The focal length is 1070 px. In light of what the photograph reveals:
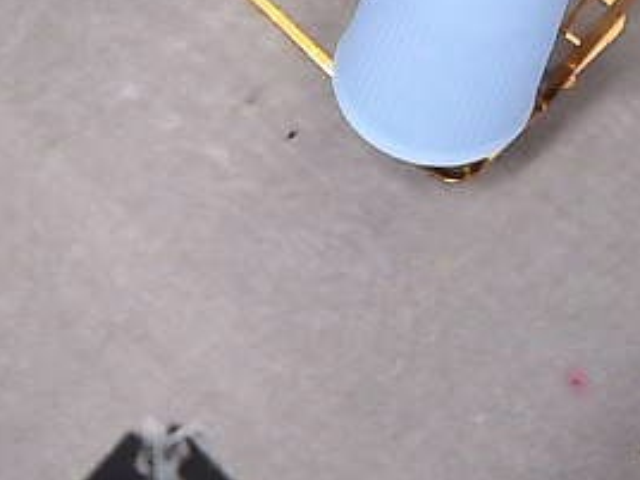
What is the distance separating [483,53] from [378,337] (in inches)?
5.28

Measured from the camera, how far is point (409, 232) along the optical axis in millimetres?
479

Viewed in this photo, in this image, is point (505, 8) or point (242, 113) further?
point (242, 113)

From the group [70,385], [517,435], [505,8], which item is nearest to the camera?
[505,8]

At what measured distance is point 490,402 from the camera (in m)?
0.461

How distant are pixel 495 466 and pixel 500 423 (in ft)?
0.059

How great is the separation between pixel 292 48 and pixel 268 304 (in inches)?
4.80

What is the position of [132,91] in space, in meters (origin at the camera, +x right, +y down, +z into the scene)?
(-0.083, -0.066, 0.473)

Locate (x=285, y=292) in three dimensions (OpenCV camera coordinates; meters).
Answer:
(-0.015, 0.022, 0.458)

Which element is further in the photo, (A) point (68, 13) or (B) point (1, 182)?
(A) point (68, 13)

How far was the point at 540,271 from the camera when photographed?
484 mm

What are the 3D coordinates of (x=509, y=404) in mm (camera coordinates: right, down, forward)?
(78, 69, 462)

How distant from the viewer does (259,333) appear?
0.450 metres

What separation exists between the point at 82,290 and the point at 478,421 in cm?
17.3

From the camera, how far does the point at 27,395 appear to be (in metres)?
0.422

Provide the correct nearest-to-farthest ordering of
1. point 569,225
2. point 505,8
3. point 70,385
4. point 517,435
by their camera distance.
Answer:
point 505,8
point 70,385
point 517,435
point 569,225

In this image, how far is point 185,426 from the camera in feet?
1.418

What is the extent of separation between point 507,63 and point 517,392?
0.478ft

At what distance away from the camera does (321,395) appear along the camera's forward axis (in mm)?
448

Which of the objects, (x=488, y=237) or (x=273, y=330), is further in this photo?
(x=488, y=237)

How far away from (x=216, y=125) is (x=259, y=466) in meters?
0.150

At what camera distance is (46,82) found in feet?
1.530

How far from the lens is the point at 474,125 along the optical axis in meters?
0.422
